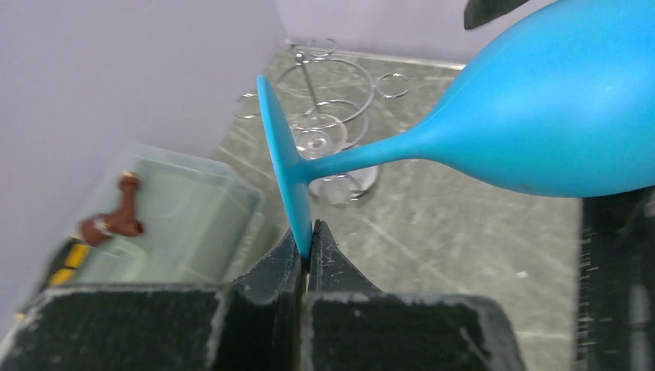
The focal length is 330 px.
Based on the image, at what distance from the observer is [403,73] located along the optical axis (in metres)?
0.761

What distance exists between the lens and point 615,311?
0.466 metres

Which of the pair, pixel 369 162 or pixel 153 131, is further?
pixel 153 131

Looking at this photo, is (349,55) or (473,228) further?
(349,55)

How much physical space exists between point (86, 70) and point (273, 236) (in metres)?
0.382

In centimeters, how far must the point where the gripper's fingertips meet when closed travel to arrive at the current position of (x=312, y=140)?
25.0

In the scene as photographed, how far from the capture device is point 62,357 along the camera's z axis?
0.098 feet

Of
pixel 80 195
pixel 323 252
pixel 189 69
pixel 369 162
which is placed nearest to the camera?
pixel 323 252

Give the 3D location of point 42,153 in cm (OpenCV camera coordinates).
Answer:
(-37.3, -4.5, 43.2)

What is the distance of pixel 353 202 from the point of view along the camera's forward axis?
625 millimetres

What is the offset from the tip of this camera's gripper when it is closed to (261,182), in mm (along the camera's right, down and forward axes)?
(-127, -27, 536)

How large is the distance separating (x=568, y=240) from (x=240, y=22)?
2.464 ft

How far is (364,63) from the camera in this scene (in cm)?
79.9

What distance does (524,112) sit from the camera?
0.346 feet

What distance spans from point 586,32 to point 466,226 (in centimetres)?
50.5

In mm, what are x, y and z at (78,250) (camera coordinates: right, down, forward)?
(-307, 78, 408)

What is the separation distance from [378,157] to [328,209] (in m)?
0.504

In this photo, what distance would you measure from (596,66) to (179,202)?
43.9cm

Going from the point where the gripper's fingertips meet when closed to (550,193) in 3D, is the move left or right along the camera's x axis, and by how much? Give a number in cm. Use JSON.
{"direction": "right", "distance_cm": 8.8}

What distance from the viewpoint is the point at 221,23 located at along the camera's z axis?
2.206 ft

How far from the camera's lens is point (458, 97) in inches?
4.77

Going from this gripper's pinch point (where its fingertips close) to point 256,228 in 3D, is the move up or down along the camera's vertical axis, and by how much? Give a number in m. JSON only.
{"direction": "down", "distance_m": 0.045}

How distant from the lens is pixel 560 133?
0.103m

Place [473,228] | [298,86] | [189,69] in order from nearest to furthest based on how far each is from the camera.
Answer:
1. [473,228]
2. [189,69]
3. [298,86]

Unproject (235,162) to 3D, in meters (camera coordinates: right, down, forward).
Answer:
(-0.196, -0.054, 0.723)

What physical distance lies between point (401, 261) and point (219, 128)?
48.4 centimetres

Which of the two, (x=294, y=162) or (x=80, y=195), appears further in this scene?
(x=80, y=195)
